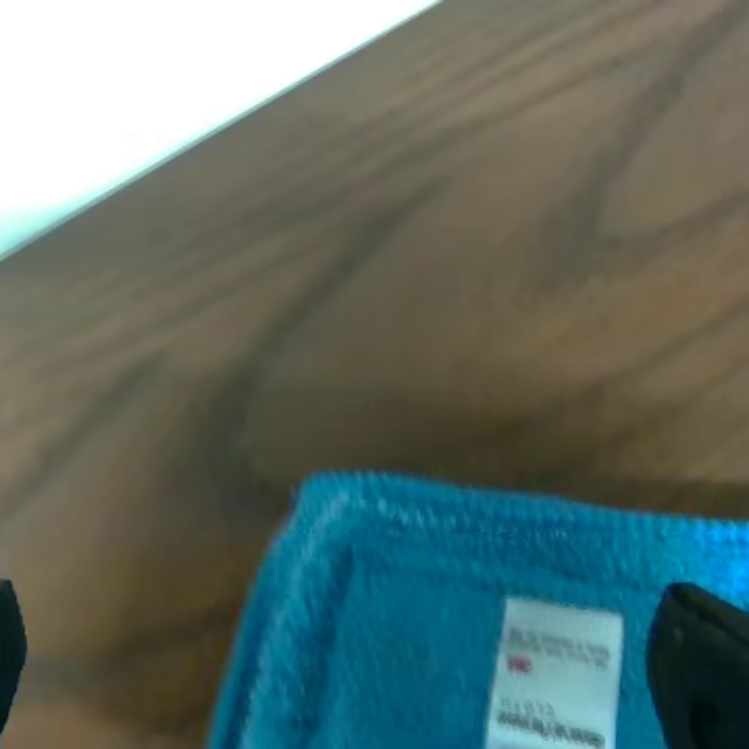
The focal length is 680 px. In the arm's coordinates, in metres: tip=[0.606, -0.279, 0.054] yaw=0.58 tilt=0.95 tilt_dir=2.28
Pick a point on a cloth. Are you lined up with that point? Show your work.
Cloth: pixel (406, 606)
Where the gripper would land if it went straight down: (364, 650)
Gap right in the picture ≈ 0.009 m
Gap up in the picture ≈ 0.008 m
Picture right, in the arm's axes = (cos(yaw), sin(yaw)) = (cos(0.58), sin(0.58)) = (0.836, 0.548)
Picture up, in the arm's axes = (-sin(yaw), cos(yaw)) = (-0.548, 0.836)
Move = gap right · picture right + gap up · picture up = 0.009 · (0.836, 0.548) + 0.008 · (-0.548, 0.836) = (0.003, 0.012) m
New position = tip + move = (0.606, -0.279) + (0.003, 0.012) = (0.609, -0.267) m
Length of the move = √(0.003² + 0.012²) = 0.012 m
Lined up (within 0.02 m)? 0.012 < 0.02, so yes
